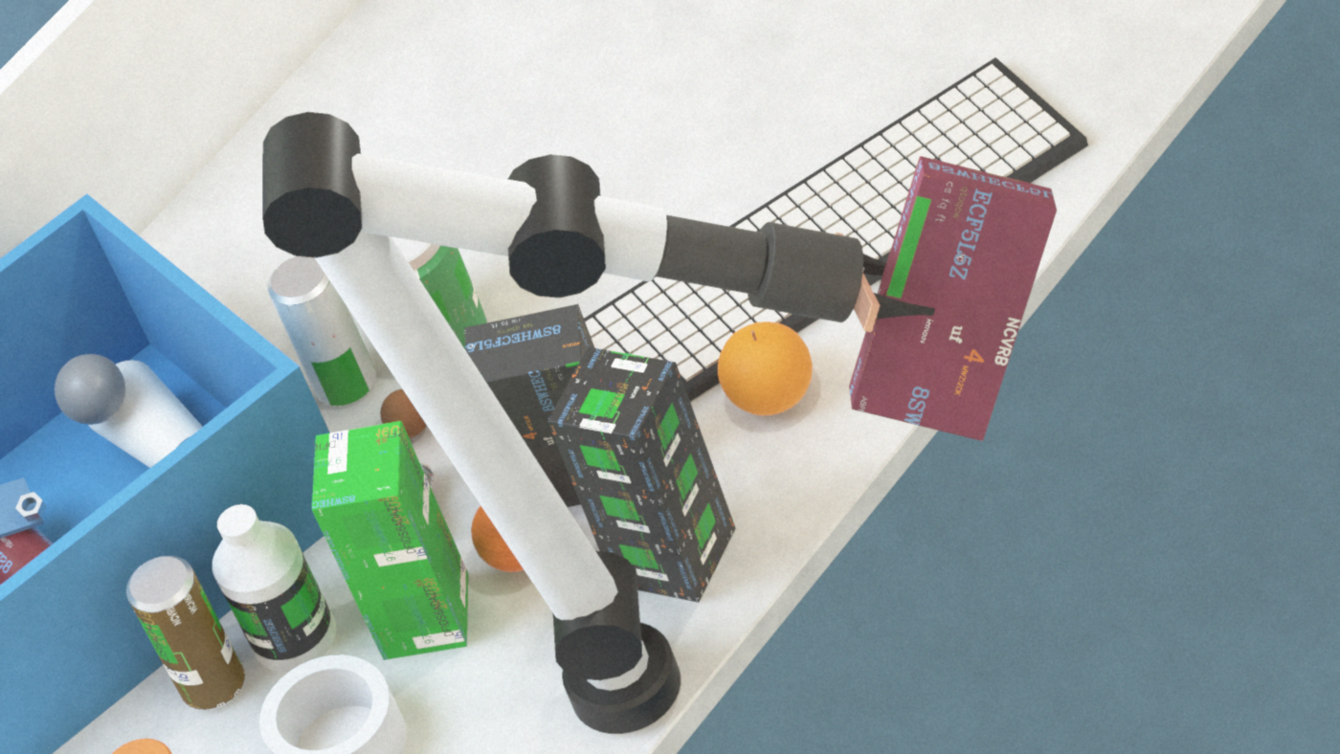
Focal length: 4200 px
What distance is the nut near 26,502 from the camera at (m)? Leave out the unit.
3.33
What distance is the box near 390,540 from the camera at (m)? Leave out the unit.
3.12
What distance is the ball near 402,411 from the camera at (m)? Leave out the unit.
3.35
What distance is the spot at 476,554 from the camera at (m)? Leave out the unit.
3.28
